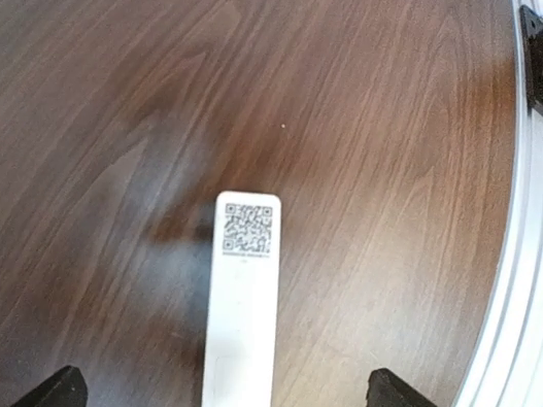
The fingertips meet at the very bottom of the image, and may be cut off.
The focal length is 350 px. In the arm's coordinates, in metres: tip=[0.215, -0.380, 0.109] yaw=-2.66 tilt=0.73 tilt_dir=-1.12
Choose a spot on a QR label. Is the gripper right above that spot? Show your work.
QR label: pixel (248, 223)
Spot straight below the gripper: (220, 361)
Offset right in the picture: about 0.014 m
Offset up in the picture: about 0.073 m
Picture right, in the arm's axes = (cos(yaw), sin(yaw)) = (cos(-2.66), sin(-2.66)) = (-0.886, -0.463)
Picture up, in the arm's axes = (-sin(yaw), cos(yaw)) = (0.463, -0.886)
Move = offset right * picture right + offset up * picture up = 0.014 * (-0.886, -0.463) + 0.073 * (0.463, -0.886) = (0.021, -0.071) m
Target = tip + move = (0.215, -0.380) + (0.021, -0.071) = (0.236, -0.451) m
Distance to move = sqrt(0.021^2 + (-0.071)^2) = 0.074 m
Lined up (within 0.02 m)? 0.074 >= 0.02, so no
